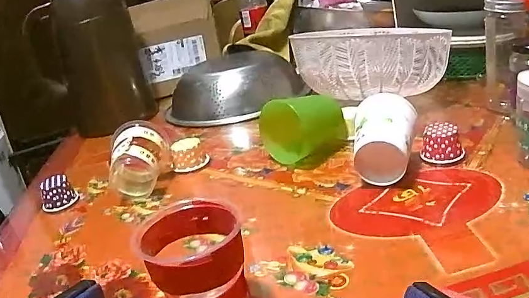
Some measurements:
Which way in the image would the white printed paper cup at (x=385, y=118) need to slide to cover the green cup at (x=300, y=129), left or right?
=> Left.
Suppose a leash fixed at the camera lets a toy go as far as the red plastic cup at (x=203, y=286) at most. Could the toy get to the white printed paper cup at (x=385, y=118)?
=> No.
Of the green cup at (x=300, y=129) and the red plastic cup at (x=203, y=286), is the red plastic cup at (x=203, y=286) the one that isn't nearer the camera?
=> No.
If the camera rolled a full turn around its lens axis, which side of the image would the white printed paper cup at (x=385, y=118) be on, left or right?
=> Right.
Cropping slivers off the image's lower edge, which object is lost sooner, the green cup at (x=300, y=129) or the red plastic cup at (x=203, y=286)?
=> The red plastic cup.
